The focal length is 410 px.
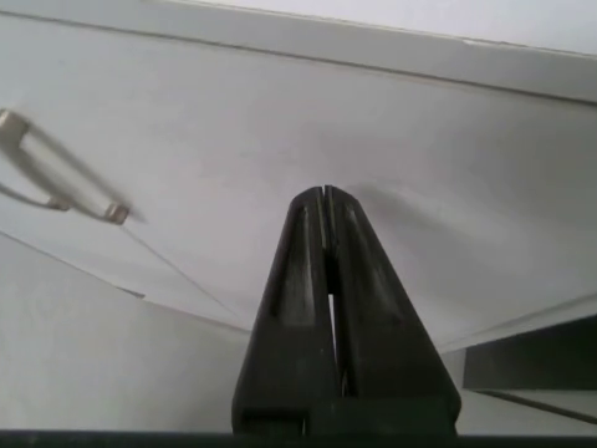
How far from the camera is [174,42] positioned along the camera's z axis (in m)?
0.130

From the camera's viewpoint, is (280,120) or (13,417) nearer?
(280,120)

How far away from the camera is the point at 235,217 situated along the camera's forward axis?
0.820 feet

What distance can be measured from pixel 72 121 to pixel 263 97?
10.8 centimetres

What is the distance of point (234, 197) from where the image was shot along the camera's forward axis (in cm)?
22.3

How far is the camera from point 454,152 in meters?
0.140

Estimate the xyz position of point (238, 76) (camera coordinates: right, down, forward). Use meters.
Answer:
(-0.020, -0.049, 0.135)

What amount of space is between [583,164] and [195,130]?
0.141 meters

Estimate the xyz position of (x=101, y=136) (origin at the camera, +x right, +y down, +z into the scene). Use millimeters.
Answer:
(-97, -43, 200)

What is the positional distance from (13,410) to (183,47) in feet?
3.774

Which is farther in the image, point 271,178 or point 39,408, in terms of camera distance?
point 39,408

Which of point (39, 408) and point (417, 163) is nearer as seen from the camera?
point (417, 163)

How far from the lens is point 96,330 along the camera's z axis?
3.230 ft

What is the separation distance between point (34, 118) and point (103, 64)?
80 mm

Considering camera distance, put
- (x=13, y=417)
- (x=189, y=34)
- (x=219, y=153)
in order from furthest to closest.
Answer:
1. (x=13, y=417)
2. (x=219, y=153)
3. (x=189, y=34)

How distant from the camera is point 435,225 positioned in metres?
0.191

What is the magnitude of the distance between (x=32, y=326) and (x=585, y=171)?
1.179m

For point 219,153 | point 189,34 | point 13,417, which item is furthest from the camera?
point 13,417

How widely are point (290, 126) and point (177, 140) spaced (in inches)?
2.39

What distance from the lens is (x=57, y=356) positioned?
3.204 ft

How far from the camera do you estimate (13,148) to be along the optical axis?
0.215m

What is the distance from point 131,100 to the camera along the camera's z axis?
6.48 inches

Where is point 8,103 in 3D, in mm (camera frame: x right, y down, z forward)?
(-139, -57, 193)
